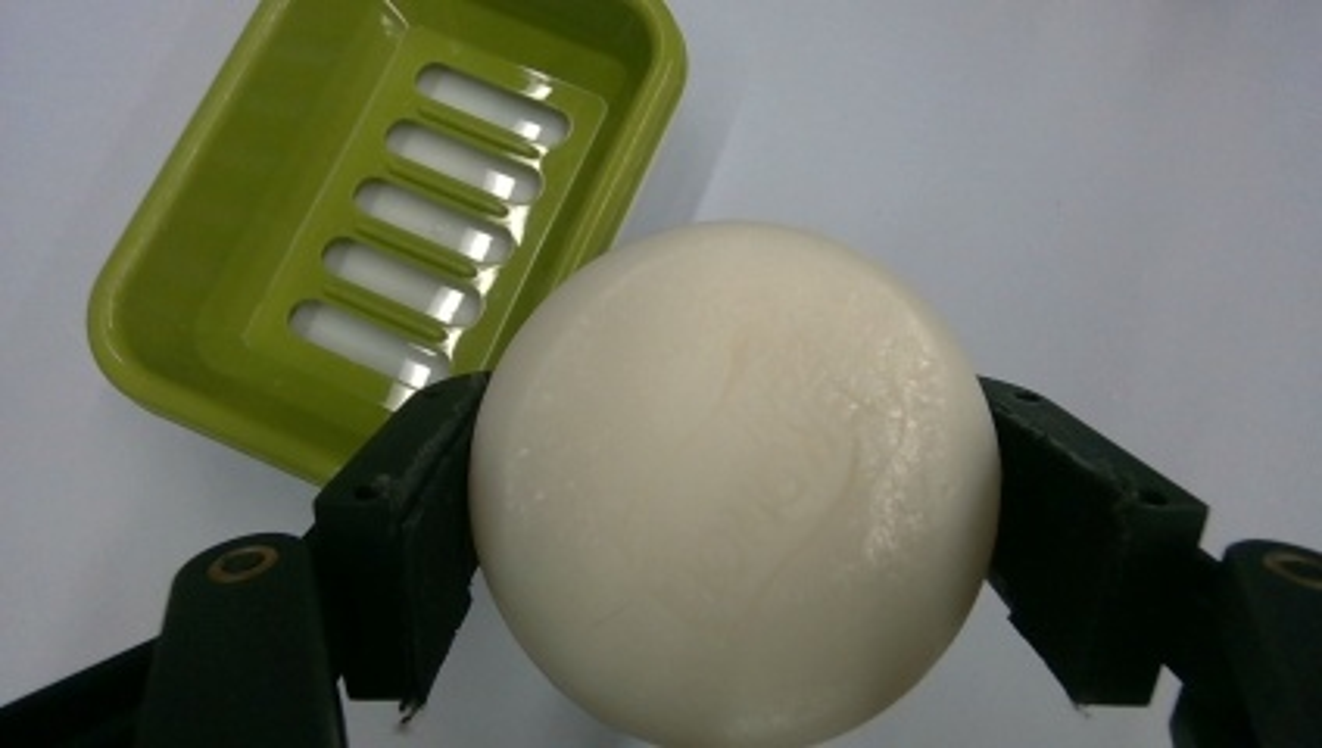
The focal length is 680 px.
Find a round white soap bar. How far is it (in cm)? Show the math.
Position in the image: (737, 478)
Edges: (472, 484), (996, 484)
Size in the image = 996 - 472 = 524 px
Physical size ≈ 6.0 cm
Depth = focal length × physical size / size in the image = 680 × 6.0 / 524 = 7.8 cm
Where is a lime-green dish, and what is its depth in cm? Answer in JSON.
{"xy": [400, 176], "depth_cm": 17.6}
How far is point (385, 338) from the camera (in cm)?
16.9
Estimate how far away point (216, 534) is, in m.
0.17
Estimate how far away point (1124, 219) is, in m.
0.19
